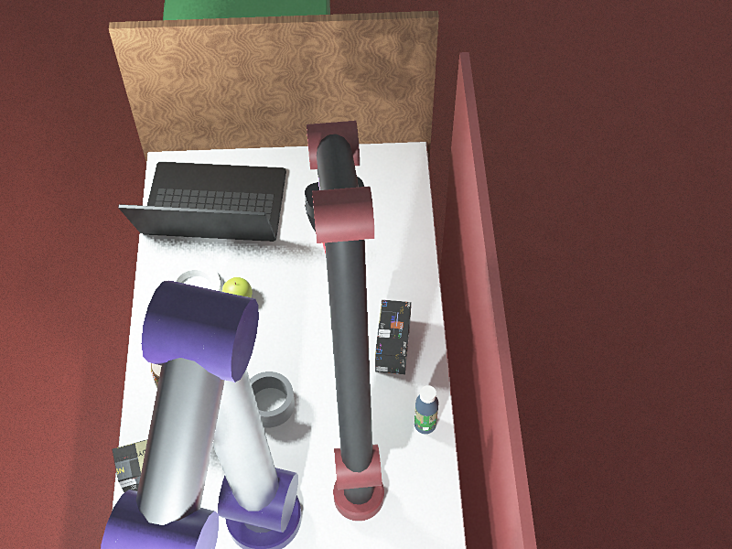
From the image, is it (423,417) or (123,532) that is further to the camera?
(423,417)

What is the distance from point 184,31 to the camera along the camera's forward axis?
7.003 feet

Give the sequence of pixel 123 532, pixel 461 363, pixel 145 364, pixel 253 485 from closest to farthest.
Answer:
pixel 123 532, pixel 253 485, pixel 145 364, pixel 461 363

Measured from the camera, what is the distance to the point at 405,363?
2.074 m

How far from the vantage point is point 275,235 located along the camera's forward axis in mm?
2285

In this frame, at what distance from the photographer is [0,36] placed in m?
3.672

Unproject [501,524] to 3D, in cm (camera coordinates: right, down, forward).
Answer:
(24.5, 45.0, 187.1)

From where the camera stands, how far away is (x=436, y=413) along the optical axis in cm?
197.6

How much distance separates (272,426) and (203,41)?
807 mm

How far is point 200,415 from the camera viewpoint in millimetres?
1268

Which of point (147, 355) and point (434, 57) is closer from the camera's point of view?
point (147, 355)

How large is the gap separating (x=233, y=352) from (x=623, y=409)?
71.86 inches

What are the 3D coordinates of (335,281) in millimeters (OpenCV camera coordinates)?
(-43, 10, 1470)

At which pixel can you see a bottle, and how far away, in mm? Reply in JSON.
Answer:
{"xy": [426, 410], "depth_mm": 1947}

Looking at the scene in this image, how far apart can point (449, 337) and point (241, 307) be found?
4.993ft

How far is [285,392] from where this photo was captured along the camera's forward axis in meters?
2.074

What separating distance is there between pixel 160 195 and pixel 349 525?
0.885m

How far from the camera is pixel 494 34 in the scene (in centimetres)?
365.5
